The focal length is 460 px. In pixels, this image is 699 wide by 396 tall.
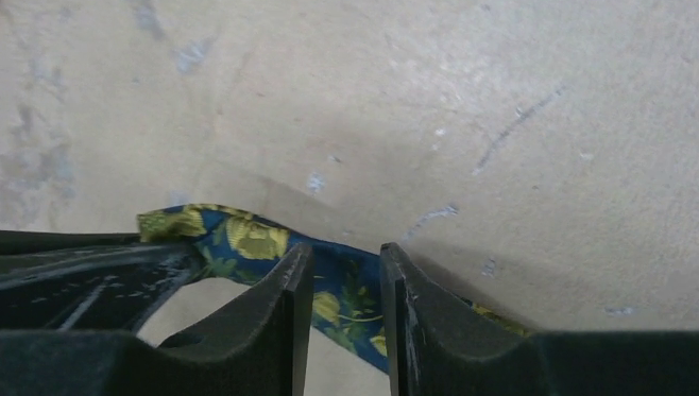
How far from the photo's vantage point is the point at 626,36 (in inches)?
4.57

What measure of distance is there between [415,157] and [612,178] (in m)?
0.06

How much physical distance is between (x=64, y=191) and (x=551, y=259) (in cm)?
27.7

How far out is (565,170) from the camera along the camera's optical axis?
0.419ft

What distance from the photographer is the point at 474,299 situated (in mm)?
147

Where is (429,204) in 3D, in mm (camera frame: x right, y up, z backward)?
(26, -2, -151)

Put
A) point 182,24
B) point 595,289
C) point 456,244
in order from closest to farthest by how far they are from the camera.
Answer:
point 595,289, point 456,244, point 182,24

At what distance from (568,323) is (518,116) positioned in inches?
2.43

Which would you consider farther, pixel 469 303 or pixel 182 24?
pixel 182 24

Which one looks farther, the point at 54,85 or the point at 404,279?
the point at 54,85

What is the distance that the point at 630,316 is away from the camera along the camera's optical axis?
12.3cm

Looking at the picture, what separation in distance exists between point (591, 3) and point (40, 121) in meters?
0.30

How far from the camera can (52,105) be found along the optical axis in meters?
0.27

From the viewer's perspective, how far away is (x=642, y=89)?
11.6 centimetres

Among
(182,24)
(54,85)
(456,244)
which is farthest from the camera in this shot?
(54,85)

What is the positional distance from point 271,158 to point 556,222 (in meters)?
0.11

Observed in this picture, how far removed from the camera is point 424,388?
66 millimetres

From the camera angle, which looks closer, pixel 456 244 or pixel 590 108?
pixel 590 108

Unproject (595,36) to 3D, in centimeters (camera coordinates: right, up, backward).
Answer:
(6.4, 4.2, -12.0)

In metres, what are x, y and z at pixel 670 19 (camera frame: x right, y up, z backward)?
(0.078, 0.043, -0.111)

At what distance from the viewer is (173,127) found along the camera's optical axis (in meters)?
0.22

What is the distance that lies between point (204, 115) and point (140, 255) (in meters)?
0.07

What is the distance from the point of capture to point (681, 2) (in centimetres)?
10.9
